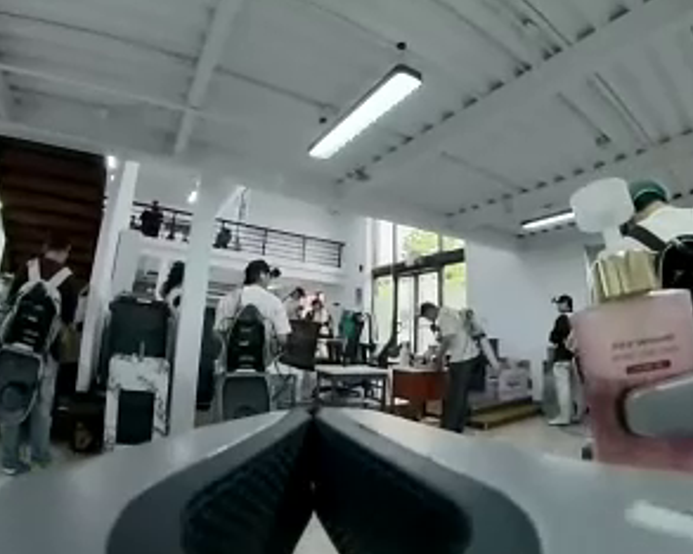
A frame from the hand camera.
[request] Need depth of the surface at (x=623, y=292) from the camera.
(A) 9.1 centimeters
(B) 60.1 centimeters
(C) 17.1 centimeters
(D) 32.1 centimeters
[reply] C
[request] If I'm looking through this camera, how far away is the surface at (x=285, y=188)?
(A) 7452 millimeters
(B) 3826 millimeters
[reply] B
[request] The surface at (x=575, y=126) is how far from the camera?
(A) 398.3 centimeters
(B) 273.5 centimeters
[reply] B
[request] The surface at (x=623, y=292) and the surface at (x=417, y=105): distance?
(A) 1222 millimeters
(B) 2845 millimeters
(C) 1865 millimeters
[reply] B
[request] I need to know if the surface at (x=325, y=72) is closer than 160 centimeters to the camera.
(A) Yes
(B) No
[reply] B
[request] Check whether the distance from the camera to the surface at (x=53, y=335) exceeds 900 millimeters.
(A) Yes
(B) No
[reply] A
